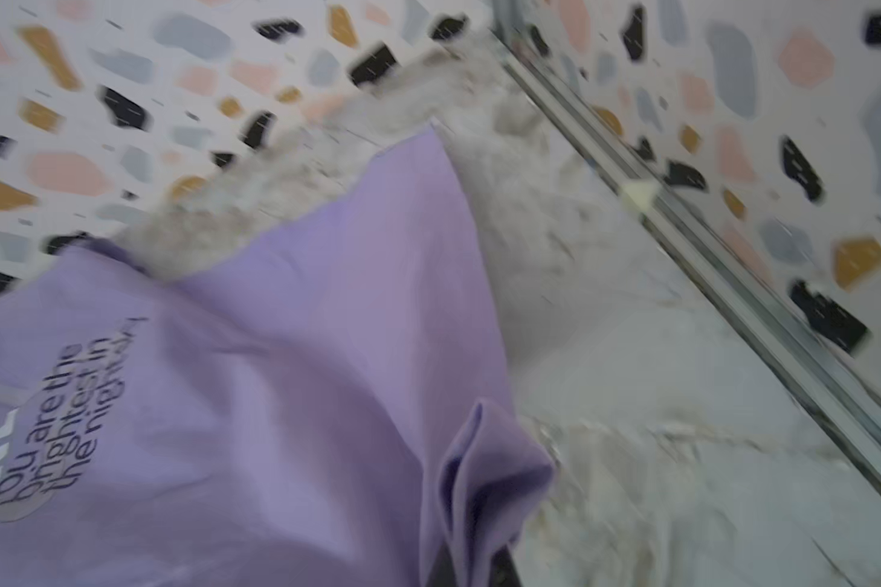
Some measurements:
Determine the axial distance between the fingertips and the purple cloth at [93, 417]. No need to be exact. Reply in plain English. The fingertips would draw even with the purple cloth at [93, 417] after a forward move of 6 in.
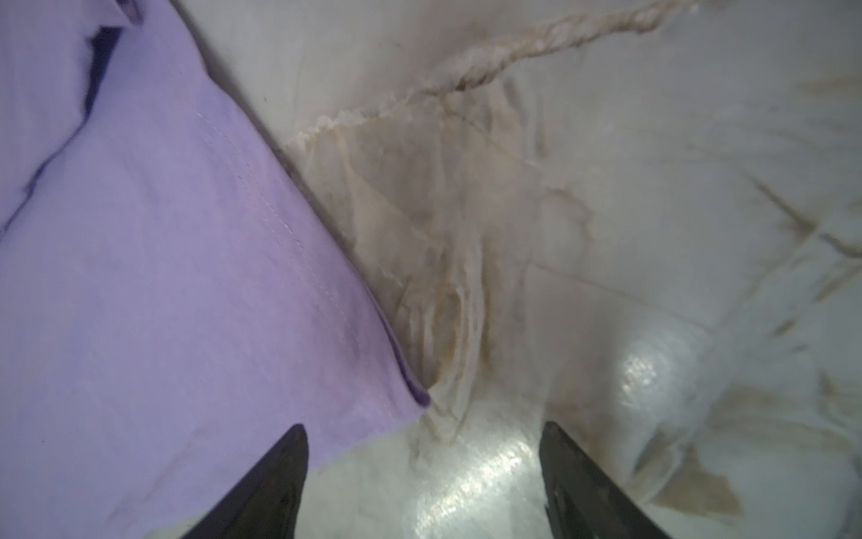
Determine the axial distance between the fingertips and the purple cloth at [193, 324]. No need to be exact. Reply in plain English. The fingertips would draw even with the purple cloth at [193, 324] after a forward move of 2 in.
